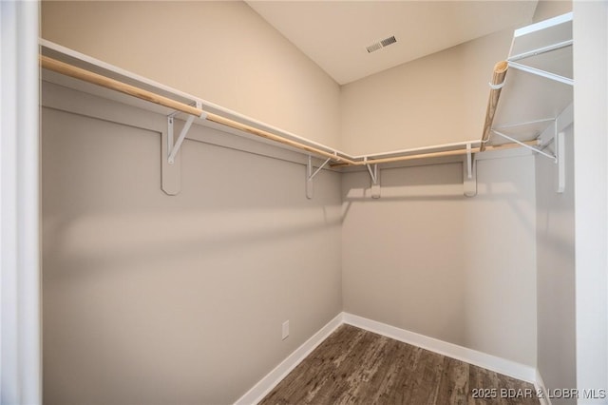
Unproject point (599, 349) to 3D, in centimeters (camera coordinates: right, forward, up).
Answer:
(53, 41, -26)

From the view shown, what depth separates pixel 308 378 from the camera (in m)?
1.59

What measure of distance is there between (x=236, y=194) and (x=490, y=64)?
2.01m

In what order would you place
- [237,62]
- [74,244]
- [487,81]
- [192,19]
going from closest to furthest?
[74,244]
[192,19]
[237,62]
[487,81]

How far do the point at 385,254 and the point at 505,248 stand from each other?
2.77 feet

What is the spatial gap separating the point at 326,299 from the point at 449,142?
1694mm

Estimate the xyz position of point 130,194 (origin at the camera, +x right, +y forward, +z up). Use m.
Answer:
(-0.70, 0.92, 0.03)

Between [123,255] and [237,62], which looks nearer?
[123,255]

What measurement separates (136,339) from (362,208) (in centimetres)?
185

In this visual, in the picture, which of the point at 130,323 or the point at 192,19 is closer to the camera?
the point at 130,323

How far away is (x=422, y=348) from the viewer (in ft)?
6.25

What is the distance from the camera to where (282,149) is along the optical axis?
1.61m

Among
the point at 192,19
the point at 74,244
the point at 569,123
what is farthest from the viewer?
the point at 192,19

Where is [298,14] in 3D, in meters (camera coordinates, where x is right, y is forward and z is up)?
(-0.03, 1.50, 1.23)

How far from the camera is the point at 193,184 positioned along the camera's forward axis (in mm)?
1128

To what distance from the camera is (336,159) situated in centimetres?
178

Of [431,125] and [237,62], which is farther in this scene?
[431,125]

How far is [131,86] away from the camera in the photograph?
710 mm

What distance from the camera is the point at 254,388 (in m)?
1.41

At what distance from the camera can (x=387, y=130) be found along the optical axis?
2.09 meters

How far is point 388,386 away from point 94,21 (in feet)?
7.89

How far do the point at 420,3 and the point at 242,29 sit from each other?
1098 millimetres

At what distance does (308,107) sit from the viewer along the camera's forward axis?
194 centimetres
